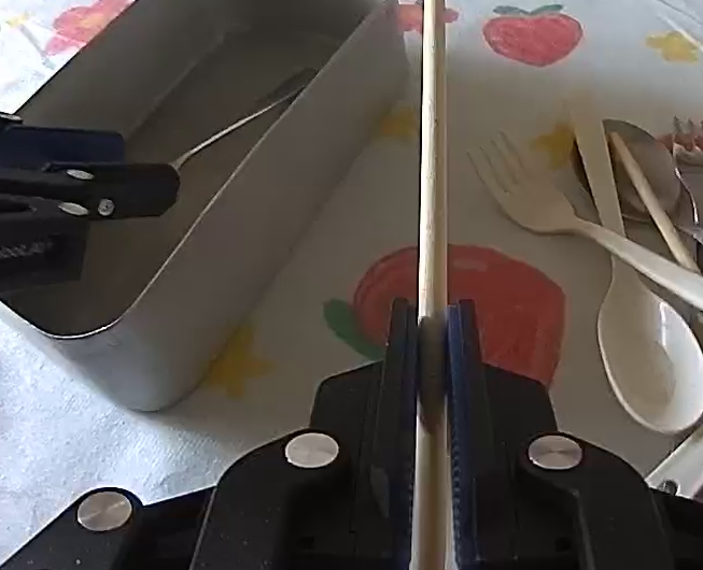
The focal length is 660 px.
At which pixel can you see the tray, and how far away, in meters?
(275, 252), 0.243 meters

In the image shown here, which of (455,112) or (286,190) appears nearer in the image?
(286,190)

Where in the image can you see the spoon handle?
[248, 119]

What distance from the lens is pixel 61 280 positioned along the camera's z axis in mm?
149

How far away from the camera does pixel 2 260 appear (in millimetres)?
133

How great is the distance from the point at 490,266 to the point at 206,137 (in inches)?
5.75

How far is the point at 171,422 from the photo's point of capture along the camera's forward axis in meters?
0.222

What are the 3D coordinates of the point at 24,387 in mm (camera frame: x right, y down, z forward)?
(-129, 45, 239)

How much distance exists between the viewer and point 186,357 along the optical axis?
0.707ft

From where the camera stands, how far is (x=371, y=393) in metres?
0.101

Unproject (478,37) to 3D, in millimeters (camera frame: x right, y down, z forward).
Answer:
(62, -122, 306)

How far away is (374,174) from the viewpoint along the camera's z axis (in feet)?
0.879

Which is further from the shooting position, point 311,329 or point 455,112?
point 455,112

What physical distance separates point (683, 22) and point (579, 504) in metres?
0.305

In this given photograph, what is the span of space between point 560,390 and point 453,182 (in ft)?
0.317

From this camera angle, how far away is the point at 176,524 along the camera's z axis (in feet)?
0.266

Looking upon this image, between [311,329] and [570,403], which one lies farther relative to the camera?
[311,329]

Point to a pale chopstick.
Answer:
(433,80)

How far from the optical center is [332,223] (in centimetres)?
25.8

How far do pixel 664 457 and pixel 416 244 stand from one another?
11.7 cm
